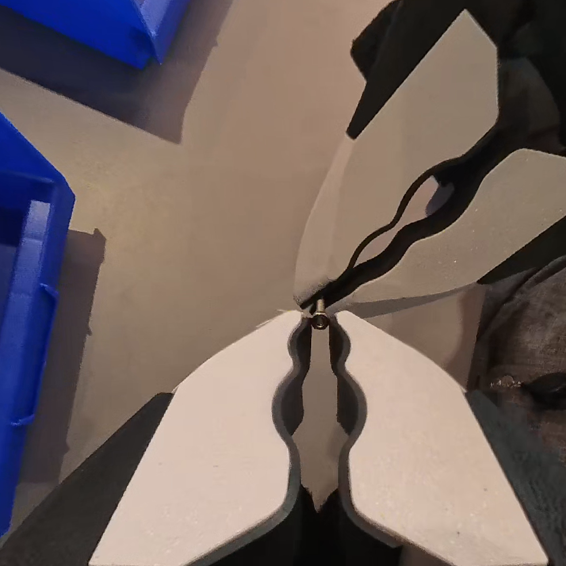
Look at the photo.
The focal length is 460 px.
Answer this for the image: the point at [503, 521] closer to the camera than the point at [550, 146]? Return JSON. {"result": true}
the camera and the point at [499, 562] less than 3 centimetres apart? Return JSON. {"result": false}
depth from camera for the point at [363, 550]
In cm, please. Return JSON. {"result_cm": 6.5}
At what distance from the camera does the point at [532, 553] appear? In cm, please. Return JSON. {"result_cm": 5.7}
Of the two, the point at [454, 562] and the point at [114, 122], which is closest to the camera? Return JSON. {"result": "point at [454, 562]"}
